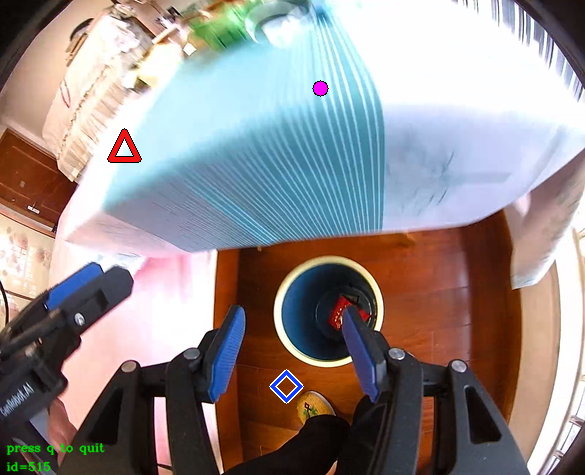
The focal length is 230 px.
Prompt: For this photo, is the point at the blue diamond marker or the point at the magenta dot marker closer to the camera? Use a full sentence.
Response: For the point at the blue diamond marker versus the point at the magenta dot marker, closer to the camera is the point at the magenta dot marker.

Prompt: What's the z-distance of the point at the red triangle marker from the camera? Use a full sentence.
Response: The point at the red triangle marker appears at a camera distance of 6.8 inches.

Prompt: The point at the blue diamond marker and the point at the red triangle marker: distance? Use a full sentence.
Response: The 3D distance between the point at the blue diamond marker and the point at the red triangle marker comes to 30.7 inches.

